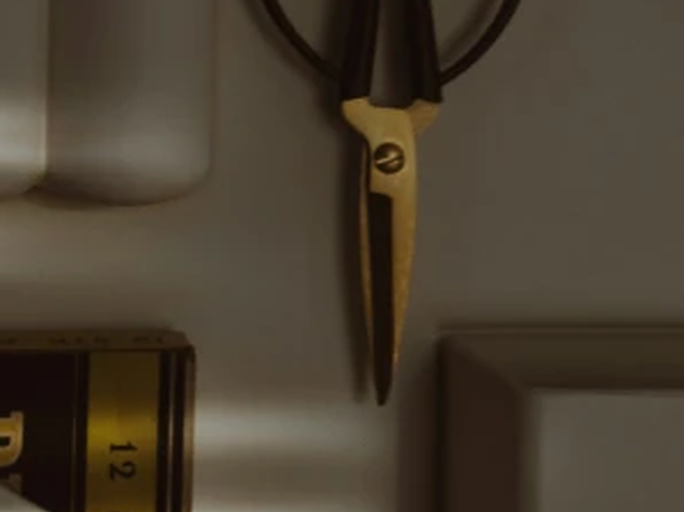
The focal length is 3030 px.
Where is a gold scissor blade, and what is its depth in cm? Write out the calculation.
Pixel: (386, 226)
Edge pixels: (384, 402), (389, 109)
Size in the image = sqrt((389 - 384)**2 + (402 - 109)**2) = 293 px
True size ~ 9.0 cm
Depth = focal length * true size / size in the image = 3030 * 9.0 / 293 = 93.1 cm
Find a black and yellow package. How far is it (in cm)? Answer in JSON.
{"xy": [35, 419], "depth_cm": 90.1}
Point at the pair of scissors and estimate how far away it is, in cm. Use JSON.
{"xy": [414, 35], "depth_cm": 92.8}
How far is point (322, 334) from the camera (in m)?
0.94
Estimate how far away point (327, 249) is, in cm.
94.0
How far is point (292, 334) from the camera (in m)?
0.94
